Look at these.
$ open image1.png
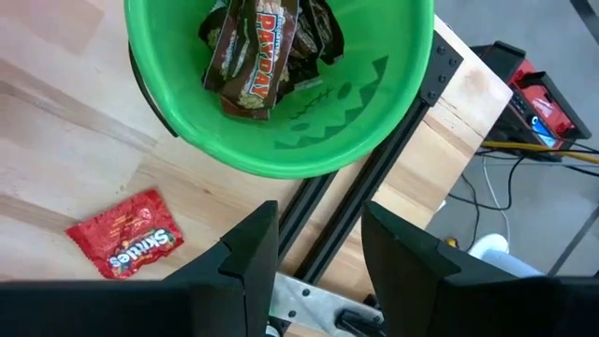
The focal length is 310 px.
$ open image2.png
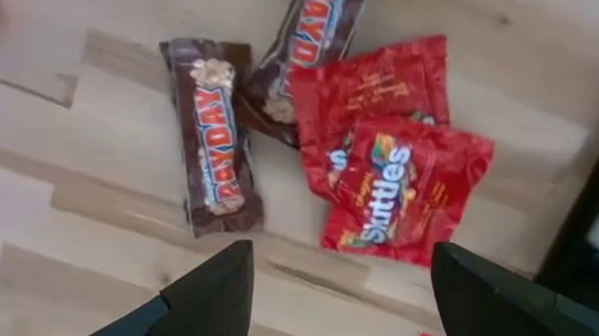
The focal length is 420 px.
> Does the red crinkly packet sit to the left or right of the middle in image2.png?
Right.
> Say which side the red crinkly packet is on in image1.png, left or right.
Left.
